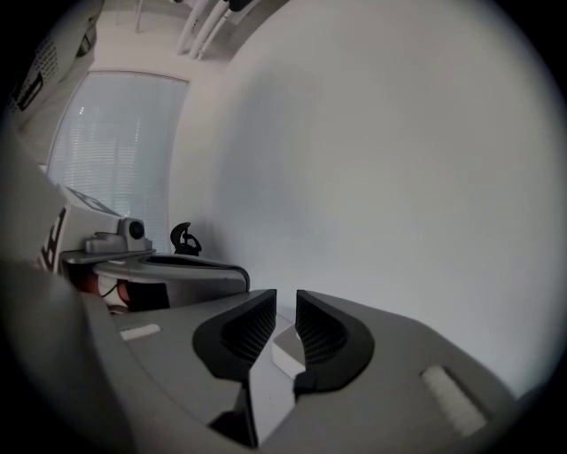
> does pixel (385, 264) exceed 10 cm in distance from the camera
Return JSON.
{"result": true}
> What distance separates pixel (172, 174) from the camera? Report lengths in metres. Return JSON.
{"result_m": 0.849}
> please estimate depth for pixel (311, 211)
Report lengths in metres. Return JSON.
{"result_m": 0.326}
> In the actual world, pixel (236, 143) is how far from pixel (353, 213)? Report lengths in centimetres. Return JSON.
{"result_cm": 63.1}
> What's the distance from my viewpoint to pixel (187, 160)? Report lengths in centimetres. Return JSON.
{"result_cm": 91.0}
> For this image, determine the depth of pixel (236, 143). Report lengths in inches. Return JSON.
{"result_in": 23.0}
